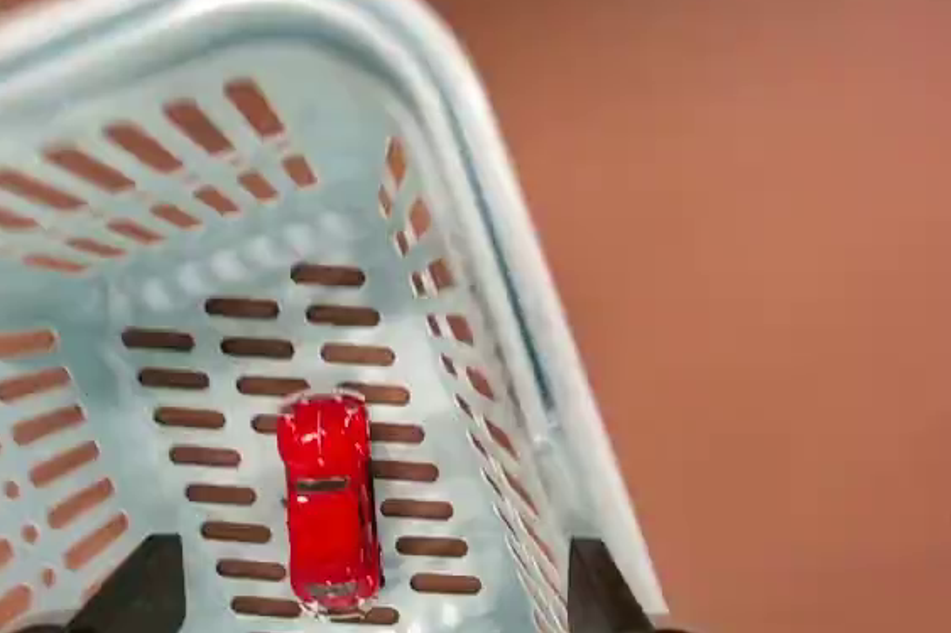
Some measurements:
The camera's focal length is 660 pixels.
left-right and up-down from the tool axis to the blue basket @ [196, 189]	Left: 8.3 cm, up: 9.5 cm.
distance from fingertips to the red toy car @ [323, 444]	15.5 cm.
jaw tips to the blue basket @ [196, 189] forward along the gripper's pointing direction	12.3 cm.
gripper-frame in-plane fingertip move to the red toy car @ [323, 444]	Left: 3.7 cm, down: 2.0 cm.
